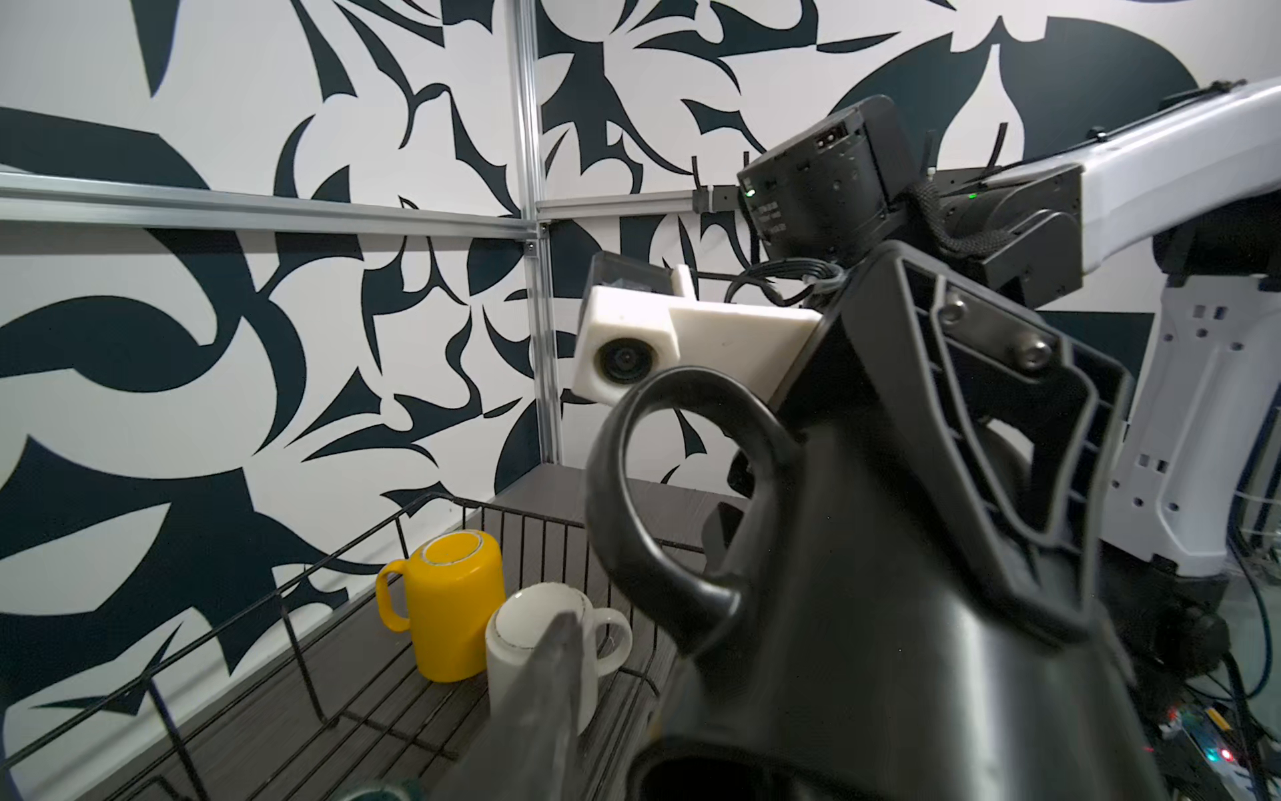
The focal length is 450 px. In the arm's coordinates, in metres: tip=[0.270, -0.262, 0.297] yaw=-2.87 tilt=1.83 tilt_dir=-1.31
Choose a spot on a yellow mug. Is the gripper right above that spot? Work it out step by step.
Yellow mug: pixel (456, 591)
Spot straight below the gripper: (653, 638)
Offset right in the picture ≈ -0.175 m
Offset up in the picture ≈ 0.256 m
Picture right, in the arm's axes = (cos(yaw), sin(yaw)) = (cos(-2.87), sin(-2.87)) = (-0.963, -0.268)
Picture up, in the arm's axes = (-sin(yaw), cos(yaw)) = (0.268, -0.963)
Move = offset right × picture right + offset up × picture up = -0.175 × (-0.963, -0.268) + 0.256 × (0.268, -0.963) = (0.237, -0.200) m
Goal = tip + move = (0.270, -0.262) + (0.237, -0.200) = (0.507, -0.462) m
Distance to move = √(0.237² + (-0.200)²) = 0.310 m
Lined up (within 0.02 m)? 0.310 ≥ 0.02, so no
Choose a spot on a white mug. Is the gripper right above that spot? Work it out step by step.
White mug: pixel (522, 619)
Spot straight below the gripper: (653, 638)
Offset right in the picture ≈ -0.108 m
Offset up in the picture ≈ 0.222 m
Picture right, in the arm's axes = (cos(yaw), sin(yaw)) = (cos(-2.87), sin(-2.87)) = (-0.963, -0.268)
Picture up, in the arm's axes = (-sin(yaw), cos(yaw)) = (0.268, -0.963)
Move = offset right × picture right + offset up × picture up = -0.108 × (-0.963, -0.268) + 0.222 × (0.268, -0.963) = (0.164, -0.185) m
Goal = tip + move = (0.270, -0.262) + (0.164, -0.185) = (0.434, -0.447) m
Distance to move = √(0.164² + (-0.185)²) = 0.247 m
Lined up (within 0.02 m)? 0.247 ≥ 0.02, so no
